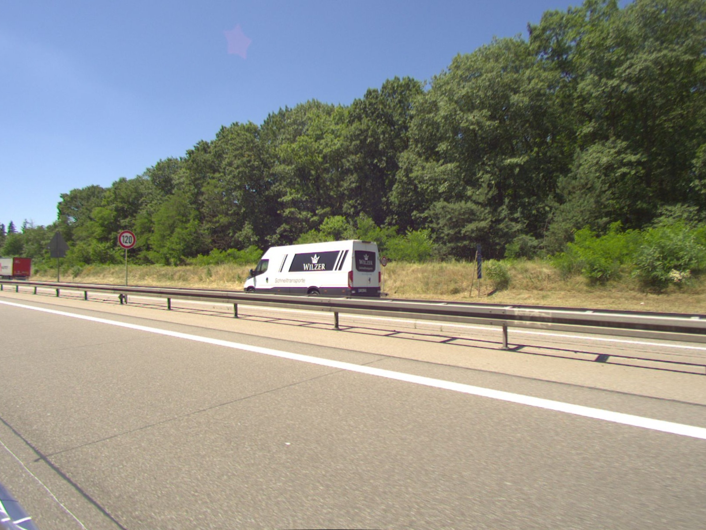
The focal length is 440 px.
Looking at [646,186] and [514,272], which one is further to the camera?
[646,186]

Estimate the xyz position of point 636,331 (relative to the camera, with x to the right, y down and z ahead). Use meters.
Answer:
(3.96, 0.90, 6.34)

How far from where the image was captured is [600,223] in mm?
35899

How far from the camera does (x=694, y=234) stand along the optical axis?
2591 centimetres

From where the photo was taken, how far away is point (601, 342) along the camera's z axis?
349 inches

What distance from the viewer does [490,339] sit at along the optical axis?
9100 mm

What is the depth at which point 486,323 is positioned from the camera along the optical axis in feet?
25.3

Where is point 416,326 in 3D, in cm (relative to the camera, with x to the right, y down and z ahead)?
(161, 154, 1137)

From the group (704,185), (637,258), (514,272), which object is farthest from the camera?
(704,185)

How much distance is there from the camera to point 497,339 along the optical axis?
904 cm

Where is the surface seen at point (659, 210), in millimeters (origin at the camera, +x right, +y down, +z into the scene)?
(26354, -4595, 39055)

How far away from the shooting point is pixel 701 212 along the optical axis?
3590 centimetres

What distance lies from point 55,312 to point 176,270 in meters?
46.3

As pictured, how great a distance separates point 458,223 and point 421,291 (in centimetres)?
2564

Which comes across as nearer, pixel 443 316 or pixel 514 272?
pixel 443 316

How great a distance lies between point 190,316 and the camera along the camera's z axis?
13.4 metres

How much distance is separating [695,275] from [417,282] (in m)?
17.2

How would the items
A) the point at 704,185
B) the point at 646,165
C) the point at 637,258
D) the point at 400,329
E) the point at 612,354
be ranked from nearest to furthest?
the point at 612,354, the point at 400,329, the point at 637,258, the point at 704,185, the point at 646,165

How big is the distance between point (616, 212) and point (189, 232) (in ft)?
185

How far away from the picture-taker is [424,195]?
50575 mm

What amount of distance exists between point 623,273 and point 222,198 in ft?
181

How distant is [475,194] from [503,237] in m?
5.24

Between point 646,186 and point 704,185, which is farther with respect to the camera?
point 646,186
